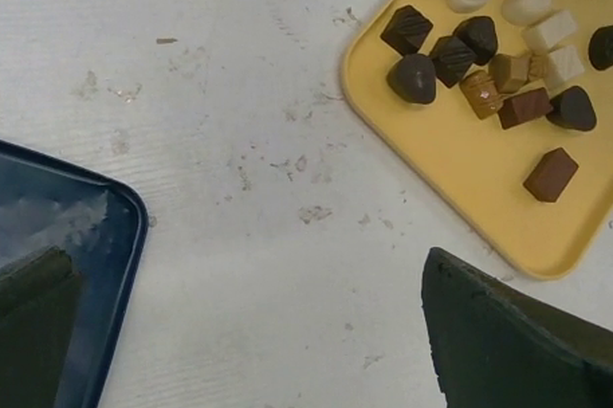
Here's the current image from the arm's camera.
Which side of the frame, right or left, is free of the chocolate located at (407, 30)?
left
Which way, right or left, should the robot turn its wrist to bring the yellow tray located at (474, 157) to the middle of the picture?
right
To drag the chocolate located at (407, 30) away from the centre of the photo, which way should it be pulled, left or right?
right
